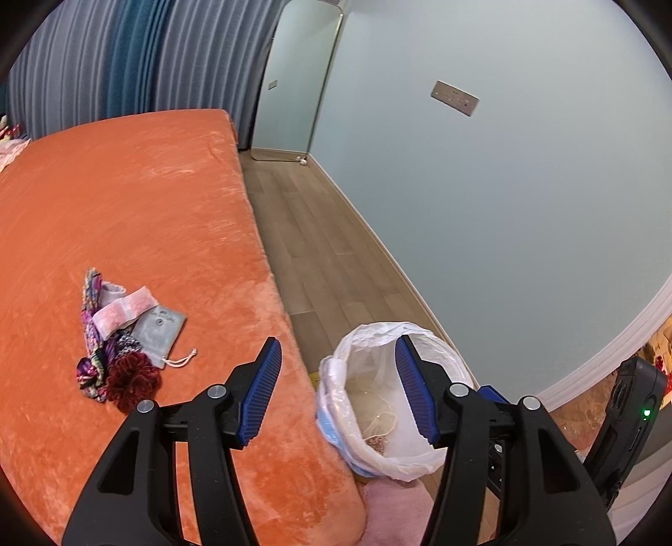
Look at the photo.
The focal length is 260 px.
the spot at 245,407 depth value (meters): 0.075
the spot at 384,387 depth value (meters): 0.521
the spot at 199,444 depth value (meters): 0.054
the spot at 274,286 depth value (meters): 0.477
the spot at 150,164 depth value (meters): 0.598
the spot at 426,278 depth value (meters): 1.168
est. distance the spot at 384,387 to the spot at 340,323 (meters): 0.534
